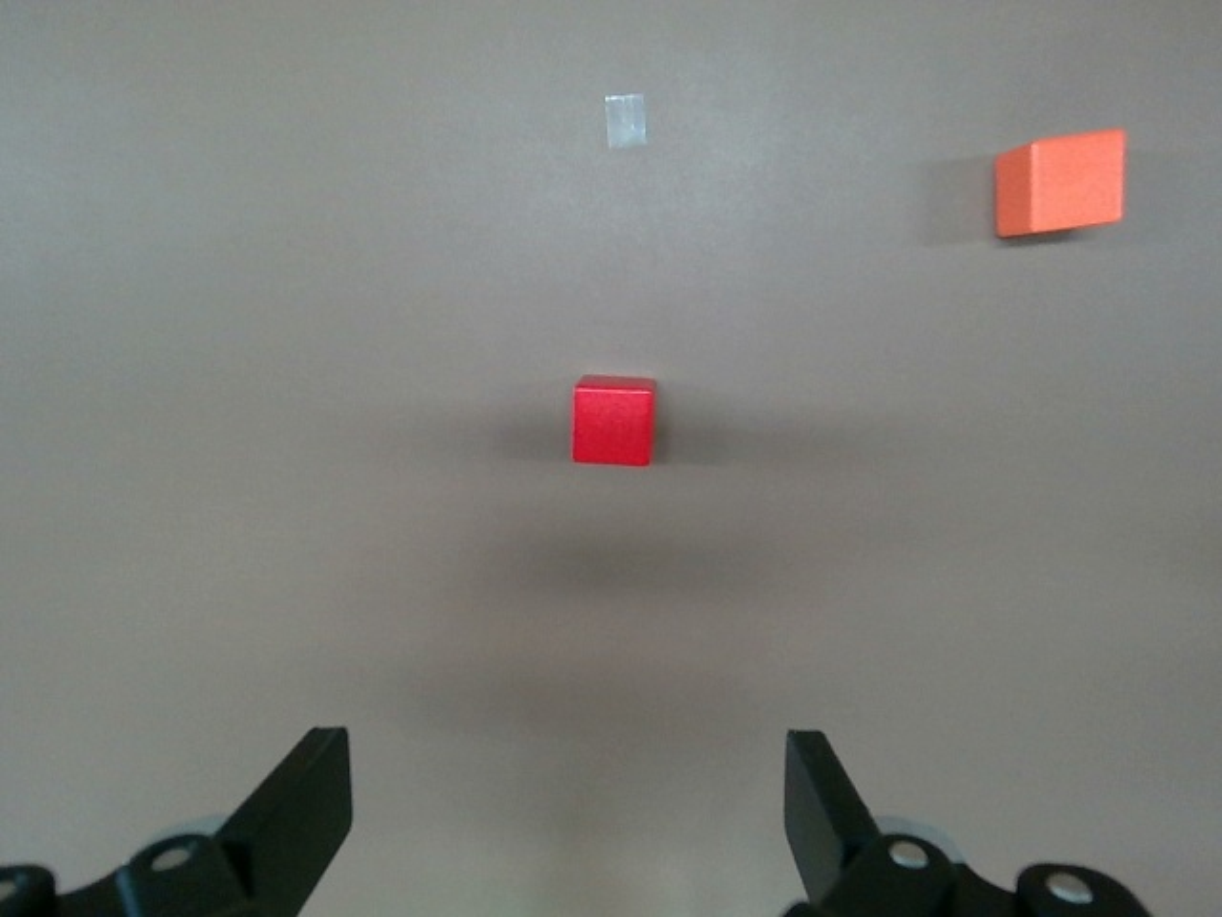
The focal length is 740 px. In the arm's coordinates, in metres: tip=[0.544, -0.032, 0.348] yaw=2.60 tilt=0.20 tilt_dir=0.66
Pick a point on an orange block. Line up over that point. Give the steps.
Orange block: at (1058, 182)
Where the gripper would land: (635, 433)
Gap right in the picture ≈ 0.238 m
Gap up in the picture ≈ 0.141 m
Picture right, in the arm's axes = (cos(yaw), sin(yaw)) = (cos(2.60), sin(2.60)) = (-0.857, 0.516)
Picture up, in the arm's axes = (-sin(yaw), cos(yaw)) = (-0.516, -0.857)
Move = gap right × picture right + gap up × picture up = 0.238 × (-0.857, 0.516) + 0.141 × (-0.516, -0.857) = (-0.277, 0.002) m
New position = tip + move = (0.544, -0.032) + (-0.277, 0.002) = (0.267, -0.030) m
Length of the move = √((-0.277)² + 0.002²) = 0.277 m
Lined up to begin with (within 0.02 m)? 0.277 ≥ 0.02, so no
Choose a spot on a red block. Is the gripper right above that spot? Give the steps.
Red block: at (613, 405)
Where the gripper would land: (635, 433)
Gap right in the picture ≈ -0.013 m
Gap up in the picture ≈ 0.017 m
Picture right, in the arm's axes = (cos(yaw), sin(yaw)) = (cos(2.60), sin(2.60)) = (-0.857, 0.516)
Picture up, in the arm's axes = (-sin(yaw), cos(yaw)) = (-0.516, -0.857)
Move = gap right × picture right + gap up × picture up = -0.013 × (-0.857, 0.516) + 0.017 × (-0.516, -0.857) = (0.002, -0.021) m
New position = tip + move = (0.544, -0.032) + (0.002, -0.021) = (0.546, -0.053) m
Length of the move = √(0.002² + (-0.021)²) = 0.021 m
Lined up (within 0.02 m)? 0.021 ≥ 0.02, so no
